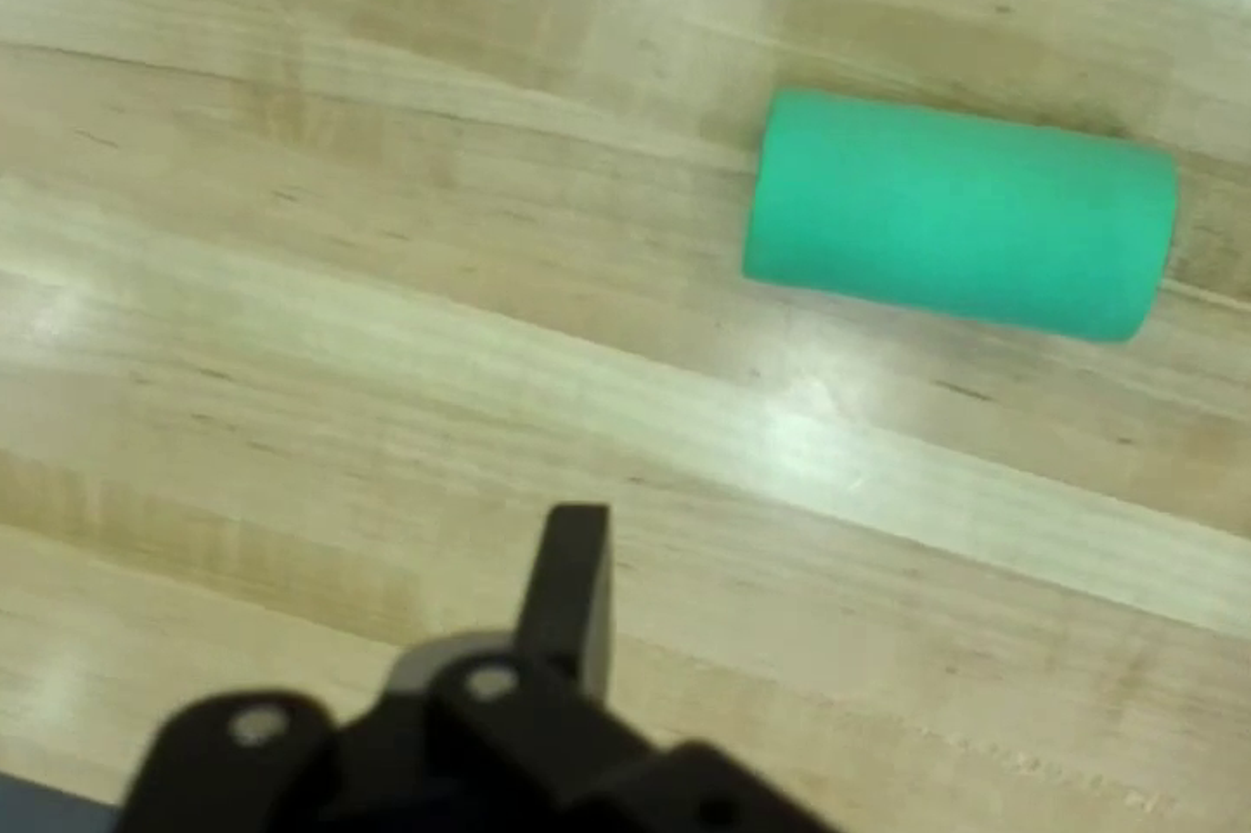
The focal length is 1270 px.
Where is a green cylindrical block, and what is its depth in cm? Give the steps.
Position in the image: (964, 213)
Edges: (756, 177), (1169, 252)
Span in the image = √((1169 - 756)² + (252 - 177)²) = 420 px
True span ≈ 7.4 cm
Depth = focal length × true span / span in the image = 1270 × 7.4 / 420 = 22.4 cm
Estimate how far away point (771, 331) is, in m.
0.28
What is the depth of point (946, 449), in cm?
28.9
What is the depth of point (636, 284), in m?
0.28
